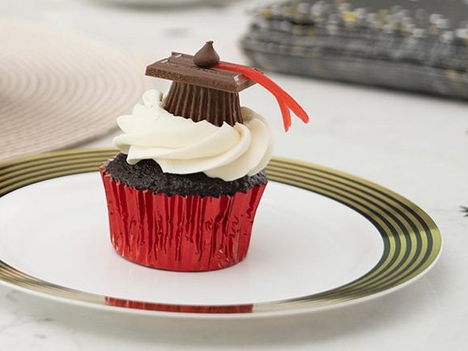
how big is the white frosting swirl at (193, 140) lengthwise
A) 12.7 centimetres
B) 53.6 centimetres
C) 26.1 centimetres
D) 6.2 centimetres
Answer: D)
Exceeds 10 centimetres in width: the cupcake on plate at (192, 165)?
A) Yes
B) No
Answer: B)
